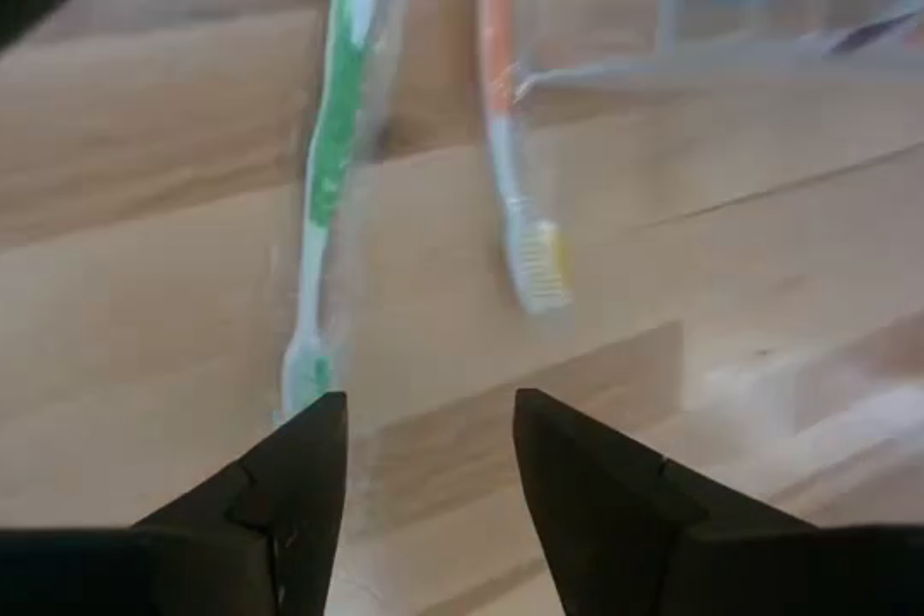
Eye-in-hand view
**Question:** how far is the toothbrush seen at (533, 236) in front of gripper along the direction its pointing
**Answer:** 9.7 centimeters

**Question:** What two moves in the plane at right angles to the fingers would put the TCP in line with the toothbrush seen at (533, 236)?
**Answer:** right: 4.1 centimeters and up: 1.4 centimeters

